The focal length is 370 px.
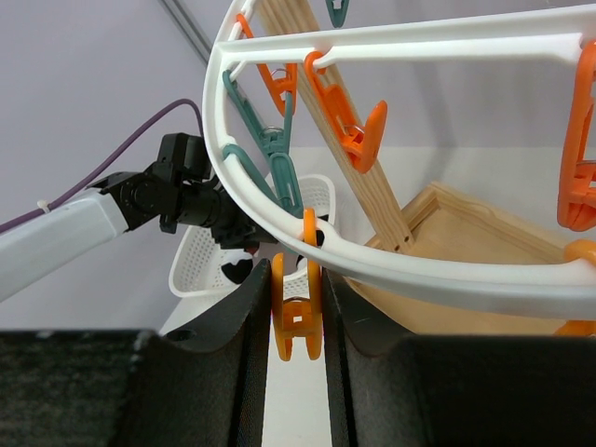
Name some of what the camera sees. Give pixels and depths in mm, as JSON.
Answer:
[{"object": "orange clip", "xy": [296, 318], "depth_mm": 150}]

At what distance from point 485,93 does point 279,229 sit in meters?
0.582

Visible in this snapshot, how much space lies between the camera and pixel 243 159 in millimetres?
169

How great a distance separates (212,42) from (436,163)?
0.542 metres

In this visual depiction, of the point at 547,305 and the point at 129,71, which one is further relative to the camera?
the point at 129,71

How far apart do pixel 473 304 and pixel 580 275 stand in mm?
26

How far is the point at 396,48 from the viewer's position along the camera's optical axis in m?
0.138

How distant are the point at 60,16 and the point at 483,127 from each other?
75.4 cm

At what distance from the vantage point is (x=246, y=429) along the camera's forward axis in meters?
0.081

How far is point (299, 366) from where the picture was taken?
0.574 metres

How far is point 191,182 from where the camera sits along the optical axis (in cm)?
50.8

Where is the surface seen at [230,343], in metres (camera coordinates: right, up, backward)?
(-0.013, -0.022, -0.067)

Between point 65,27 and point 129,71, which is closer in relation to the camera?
point 65,27

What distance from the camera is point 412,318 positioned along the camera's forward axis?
53.4 cm

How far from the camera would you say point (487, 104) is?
59.7 centimetres

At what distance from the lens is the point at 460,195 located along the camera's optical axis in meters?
0.572

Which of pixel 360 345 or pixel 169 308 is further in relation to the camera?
pixel 169 308

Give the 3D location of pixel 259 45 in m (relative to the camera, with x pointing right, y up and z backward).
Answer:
(-0.023, 0.097, -0.195)
